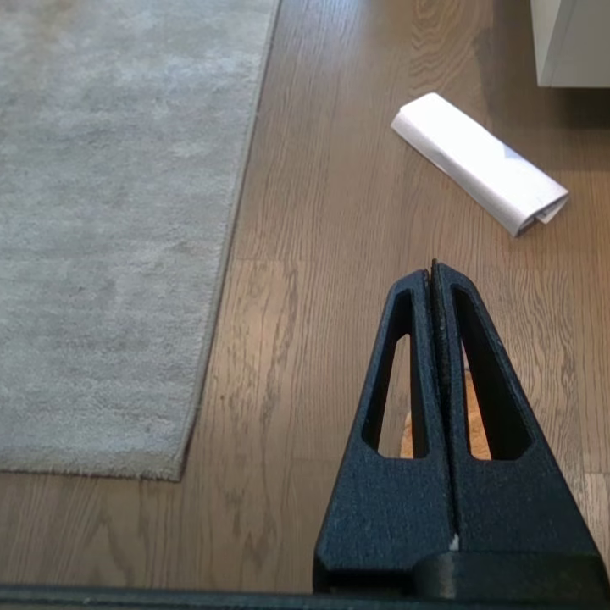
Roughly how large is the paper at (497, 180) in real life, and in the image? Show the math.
Real size ≈ 31.1 cm
Edge pixels: (401, 109), (549, 219)
Apparent size = √((549 - 401)² + (219 - 109)²) = 184 px
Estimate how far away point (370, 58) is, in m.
1.019
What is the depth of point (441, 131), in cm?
90.5
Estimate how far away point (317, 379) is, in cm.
76.3
